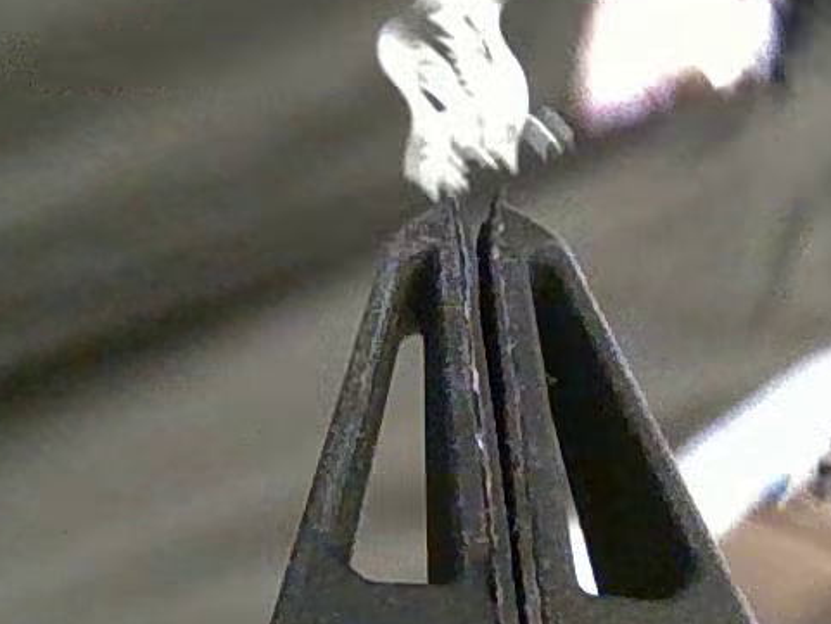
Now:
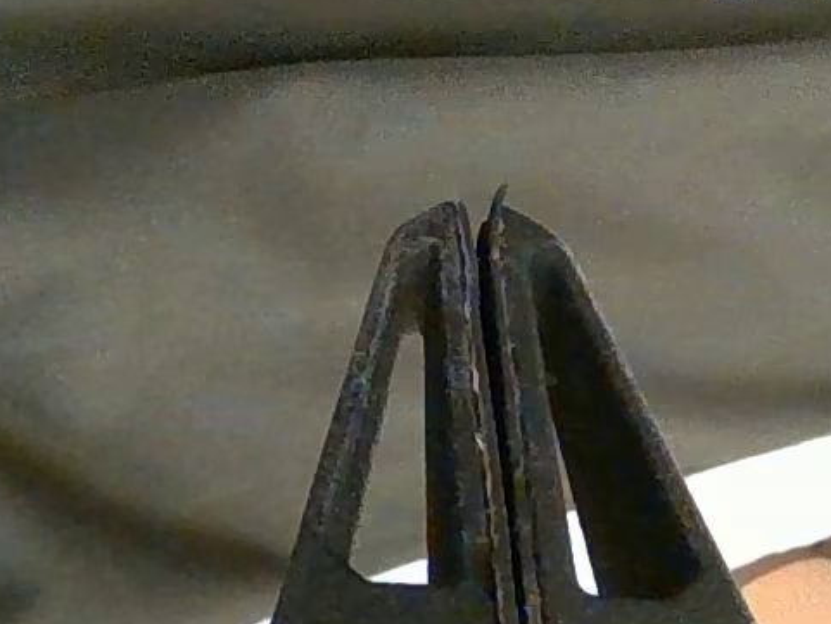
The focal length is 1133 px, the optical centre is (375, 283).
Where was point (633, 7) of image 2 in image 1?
[365, 208]
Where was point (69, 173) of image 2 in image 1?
out of view
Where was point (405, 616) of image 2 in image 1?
on the gripper
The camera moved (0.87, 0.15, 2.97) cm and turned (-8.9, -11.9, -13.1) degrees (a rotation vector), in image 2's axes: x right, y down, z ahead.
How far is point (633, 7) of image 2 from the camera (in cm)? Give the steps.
In image 1: (365, 208)
Lens distortion: small
Corrected for the turn = (365, 208) rotated by (8.9, 11.9, 13.1) degrees = (643, 53)
Disparity in y = 53 - 7 = 46 px
Pixels from centre = 53 - 283 = -230 px
Depth = (focal length · move down - pixels from centre · move ahead) / disparity = (1133 · 0.15 - (-230) · 2.97) / 46 = (169.95 - (-683.1)) / 46 = 853.05 / 46 = 18.5 cm
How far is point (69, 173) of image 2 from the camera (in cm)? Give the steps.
In image 1: out of view, so can't triangulate
Estimated depth ≈ 14.7 cm
